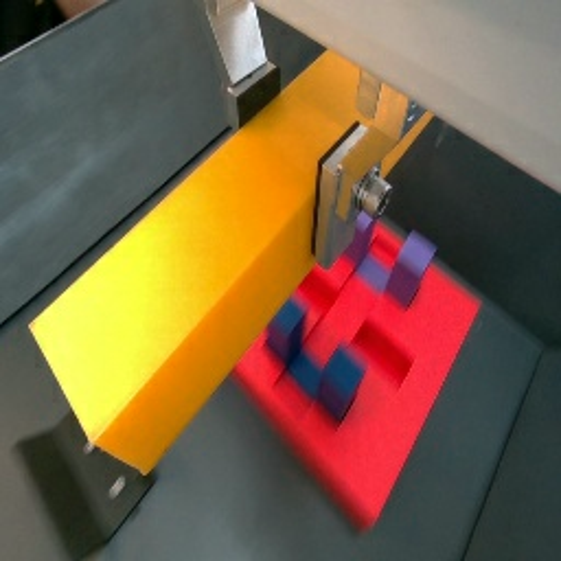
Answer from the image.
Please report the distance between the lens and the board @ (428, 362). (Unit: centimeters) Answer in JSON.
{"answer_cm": 36.9}

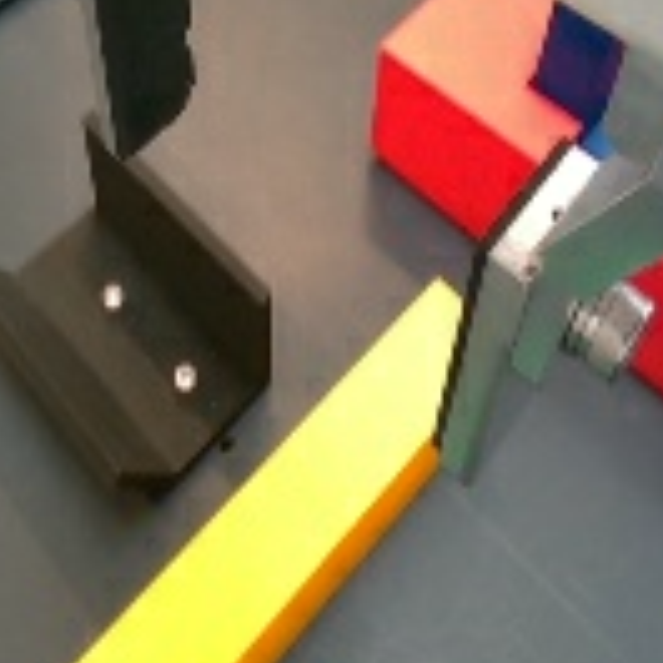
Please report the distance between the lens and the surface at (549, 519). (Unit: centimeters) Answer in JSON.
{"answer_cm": 33.7}

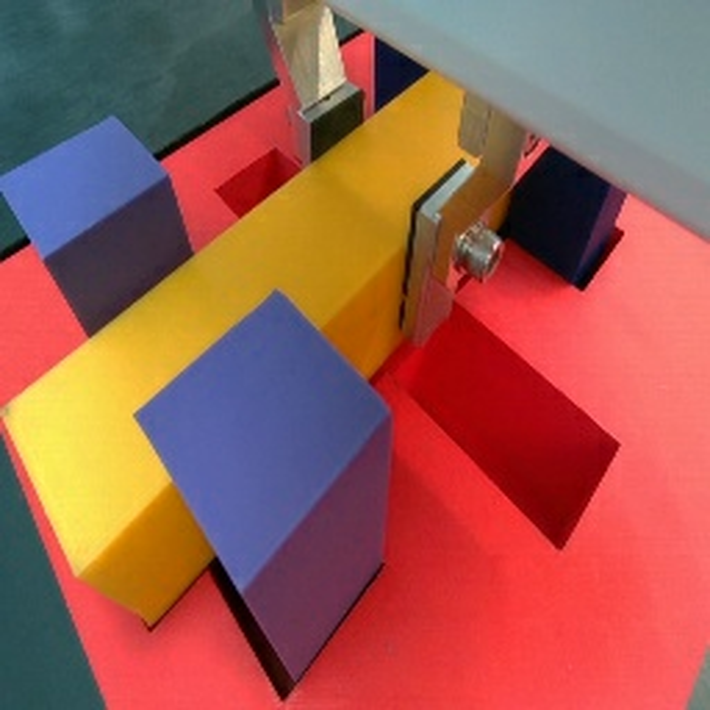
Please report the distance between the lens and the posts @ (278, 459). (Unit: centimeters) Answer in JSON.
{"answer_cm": 6.5}

